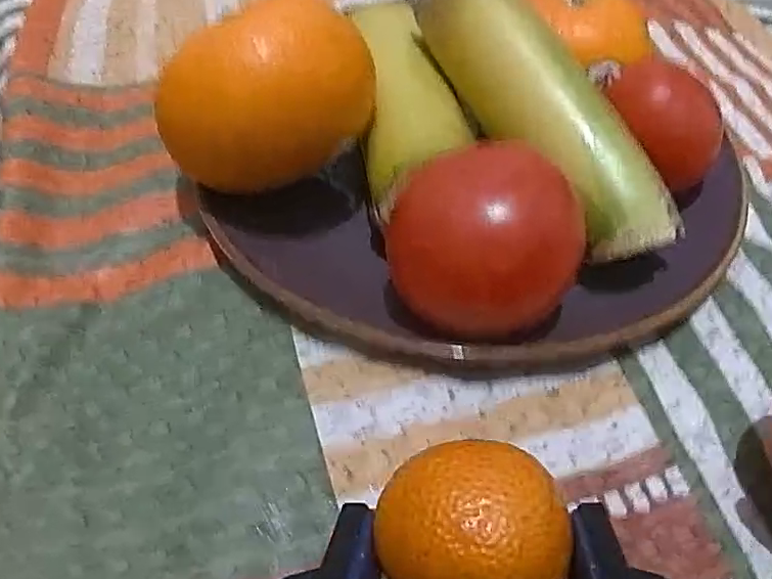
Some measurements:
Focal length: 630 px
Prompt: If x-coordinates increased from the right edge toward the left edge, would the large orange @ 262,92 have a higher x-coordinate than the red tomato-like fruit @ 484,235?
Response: yes

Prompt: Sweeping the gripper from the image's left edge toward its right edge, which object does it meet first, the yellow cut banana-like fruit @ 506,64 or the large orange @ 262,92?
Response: the large orange

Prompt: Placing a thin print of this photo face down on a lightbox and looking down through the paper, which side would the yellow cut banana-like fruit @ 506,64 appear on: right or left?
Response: left

